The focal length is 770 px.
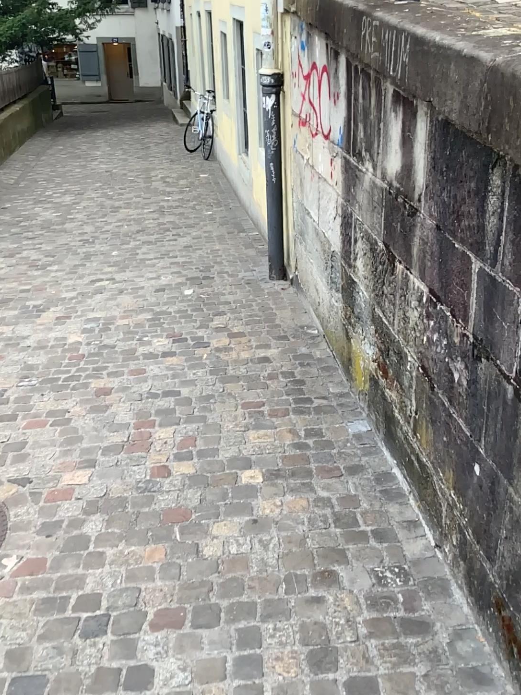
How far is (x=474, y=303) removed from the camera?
1.93m

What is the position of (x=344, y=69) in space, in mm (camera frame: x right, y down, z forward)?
(354, -1166, 3159)

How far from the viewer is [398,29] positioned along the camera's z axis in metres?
2.15

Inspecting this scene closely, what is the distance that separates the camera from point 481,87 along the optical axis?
5.20ft

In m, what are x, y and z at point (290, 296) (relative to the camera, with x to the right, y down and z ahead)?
(0.19, -0.32, 4.84)

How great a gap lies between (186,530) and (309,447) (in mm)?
674

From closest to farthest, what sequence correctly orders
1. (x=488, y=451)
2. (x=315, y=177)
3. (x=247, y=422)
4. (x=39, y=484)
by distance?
(x=488, y=451), (x=39, y=484), (x=247, y=422), (x=315, y=177)

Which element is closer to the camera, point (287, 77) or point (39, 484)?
point (39, 484)

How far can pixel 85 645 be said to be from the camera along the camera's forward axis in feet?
6.98

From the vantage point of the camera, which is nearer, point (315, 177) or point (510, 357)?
point (510, 357)

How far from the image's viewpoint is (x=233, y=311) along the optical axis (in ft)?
15.2

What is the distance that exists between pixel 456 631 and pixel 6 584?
53.0 inches

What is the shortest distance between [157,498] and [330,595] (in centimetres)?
81

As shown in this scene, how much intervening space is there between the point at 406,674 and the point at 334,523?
2.24 feet

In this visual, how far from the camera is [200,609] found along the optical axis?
2.24 m

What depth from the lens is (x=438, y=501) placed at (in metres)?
2.35

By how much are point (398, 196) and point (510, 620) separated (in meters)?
1.33

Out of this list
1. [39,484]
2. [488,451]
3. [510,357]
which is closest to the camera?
[510,357]

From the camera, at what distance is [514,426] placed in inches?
69.2

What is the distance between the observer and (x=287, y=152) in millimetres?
4599

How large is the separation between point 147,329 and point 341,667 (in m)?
2.74

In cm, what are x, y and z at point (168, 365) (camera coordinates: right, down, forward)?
(-47, 9, 394)
